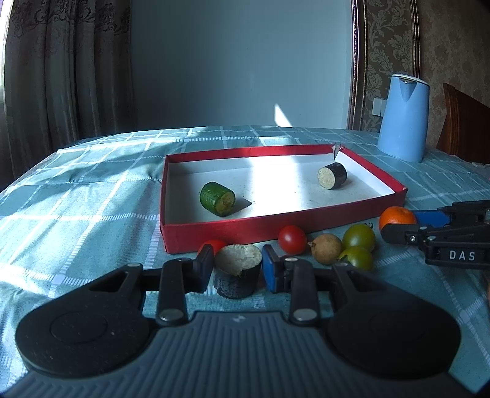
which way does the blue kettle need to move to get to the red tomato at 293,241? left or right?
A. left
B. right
A
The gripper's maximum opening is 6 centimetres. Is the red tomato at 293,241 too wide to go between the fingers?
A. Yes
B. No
B
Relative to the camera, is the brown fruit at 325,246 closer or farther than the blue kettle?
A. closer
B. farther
A
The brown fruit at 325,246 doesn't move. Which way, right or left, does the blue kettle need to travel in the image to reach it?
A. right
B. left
B
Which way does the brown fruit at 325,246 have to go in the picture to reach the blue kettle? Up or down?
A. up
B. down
A
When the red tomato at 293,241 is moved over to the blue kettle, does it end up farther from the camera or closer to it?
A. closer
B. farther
B
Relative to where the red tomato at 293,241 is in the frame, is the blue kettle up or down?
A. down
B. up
B
